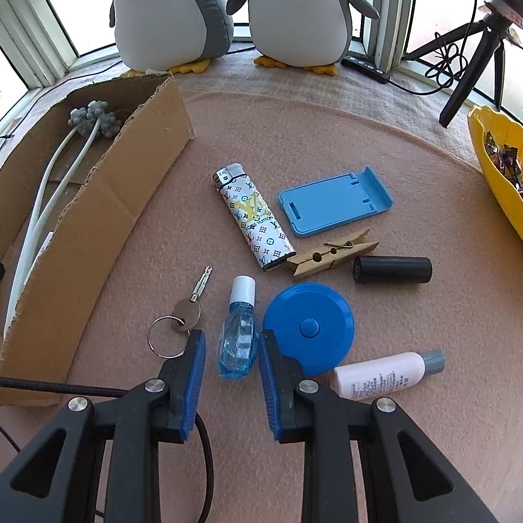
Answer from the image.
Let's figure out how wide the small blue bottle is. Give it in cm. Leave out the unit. 1.7
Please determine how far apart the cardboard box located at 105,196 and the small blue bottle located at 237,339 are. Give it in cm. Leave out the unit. 10.9
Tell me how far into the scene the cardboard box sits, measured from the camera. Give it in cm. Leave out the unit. 13.5
